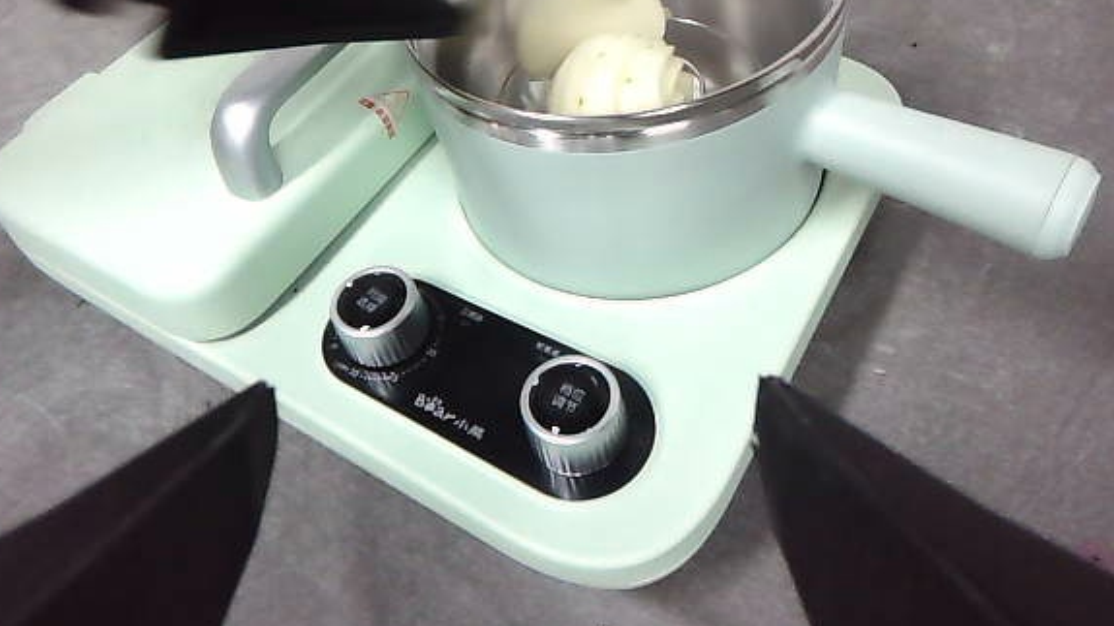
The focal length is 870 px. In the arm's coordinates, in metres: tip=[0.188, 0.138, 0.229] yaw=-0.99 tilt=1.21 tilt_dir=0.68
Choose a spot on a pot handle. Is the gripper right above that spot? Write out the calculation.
Pot handle: pixel (1025, 192)
Spot straight below the gripper: below the image
Error right in the image ≈ 0.125 m
Error up in the image ≈ 0.114 m
Image right, in the arm's axes = (cos(yaw), sin(yaw)) = (cos(-0.99), sin(-0.99)) = (0.549, -0.836)
Image up, in the arm's axes = (-sin(yaw), cos(yaw)) = (0.836, 0.549)
Move = error right × image right + error up × image up = 0.125 × (0.549, -0.836) + 0.114 × (0.836, 0.549) = (0.164, -0.042) m
New position = tip + move = (0.188, 0.138) + (0.164, -0.042) = (0.352, 0.096) m
Length of the move = √(0.164² + (-0.042)²) = 0.169 m
Lined up (within 0.02 m)? 0.169 ≥ 0.02, so no
